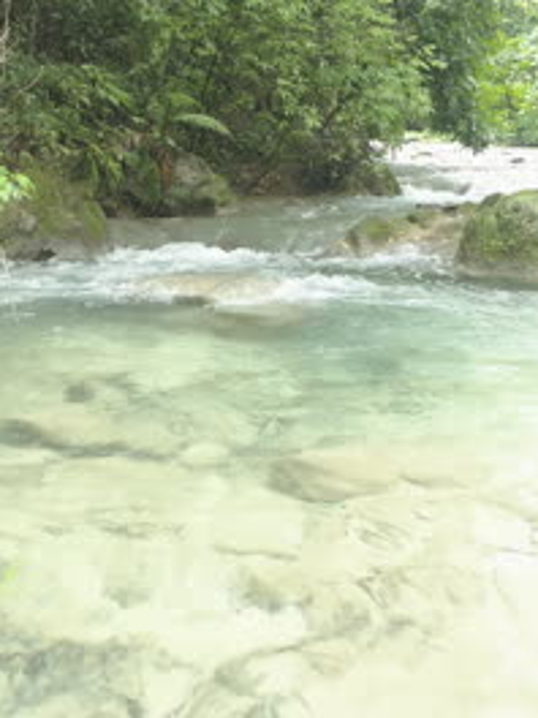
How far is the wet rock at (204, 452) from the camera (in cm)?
327.9
